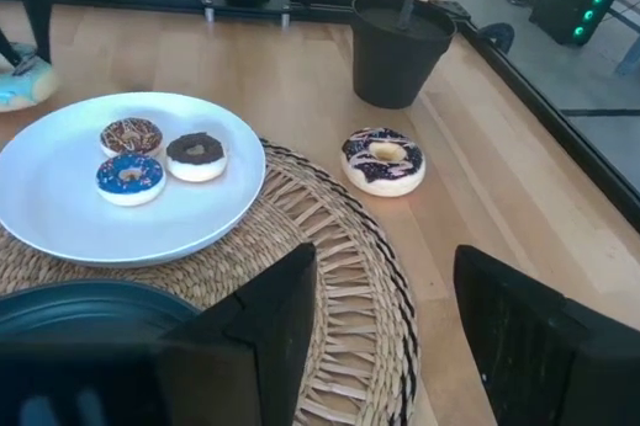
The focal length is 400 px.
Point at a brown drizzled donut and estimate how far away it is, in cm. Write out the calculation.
Location: (195, 149)
Endpoints: (167, 148), (222, 148)
Size in the image = 222 − 167 = 55 px
Physical size ≈ 4.5 cm
Distance = focal length × physical size / size in the image = 400 × 4.5 / 55 = 32.7 cm
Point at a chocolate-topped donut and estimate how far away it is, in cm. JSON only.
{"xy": [132, 134], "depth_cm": 34.2}
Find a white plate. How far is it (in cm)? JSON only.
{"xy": [52, 211], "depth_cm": 29.7}
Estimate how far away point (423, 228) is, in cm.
36.7
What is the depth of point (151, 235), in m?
0.298
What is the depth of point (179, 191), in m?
0.333
